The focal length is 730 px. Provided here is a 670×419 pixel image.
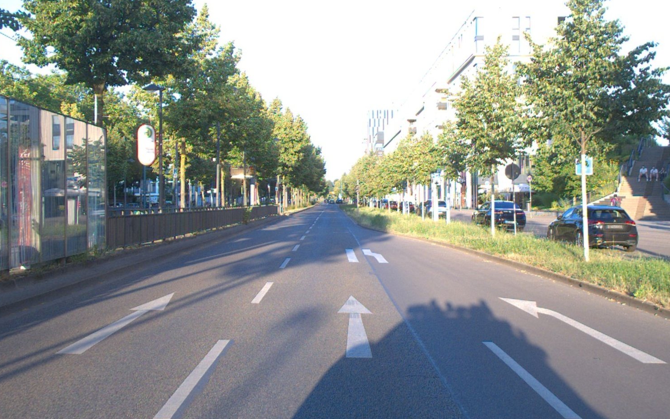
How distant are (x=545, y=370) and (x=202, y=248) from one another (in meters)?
17.7

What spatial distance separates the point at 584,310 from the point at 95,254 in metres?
9.17

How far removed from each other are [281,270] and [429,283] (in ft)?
12.5

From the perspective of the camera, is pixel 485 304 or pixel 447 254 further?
pixel 447 254

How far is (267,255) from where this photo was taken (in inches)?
832

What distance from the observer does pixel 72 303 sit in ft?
36.4

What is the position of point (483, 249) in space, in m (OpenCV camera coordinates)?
(4.58, 1.18, 22.47)

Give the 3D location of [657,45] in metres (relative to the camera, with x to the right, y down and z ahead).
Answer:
(7.85, -3.81, 17.52)

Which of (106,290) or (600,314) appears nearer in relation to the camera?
(600,314)

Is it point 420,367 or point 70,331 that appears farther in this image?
point 70,331

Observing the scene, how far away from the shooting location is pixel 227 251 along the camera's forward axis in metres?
22.7

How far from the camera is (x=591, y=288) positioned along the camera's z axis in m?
13.4

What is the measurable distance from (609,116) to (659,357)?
11.3 meters

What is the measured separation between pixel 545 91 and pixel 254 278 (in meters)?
8.90

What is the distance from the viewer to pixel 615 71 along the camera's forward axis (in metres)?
16.2

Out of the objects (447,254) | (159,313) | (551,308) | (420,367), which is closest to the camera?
(420,367)

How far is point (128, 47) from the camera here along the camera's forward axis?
1609cm

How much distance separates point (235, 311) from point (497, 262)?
1134 centimetres

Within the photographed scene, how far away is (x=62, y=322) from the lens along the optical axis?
933cm

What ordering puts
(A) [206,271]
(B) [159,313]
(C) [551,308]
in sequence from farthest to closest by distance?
(A) [206,271] > (C) [551,308] > (B) [159,313]

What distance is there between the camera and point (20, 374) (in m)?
6.57

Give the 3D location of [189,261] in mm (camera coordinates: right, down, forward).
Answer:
(-3732, 1268, 18720)

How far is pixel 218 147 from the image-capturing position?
32.9 metres
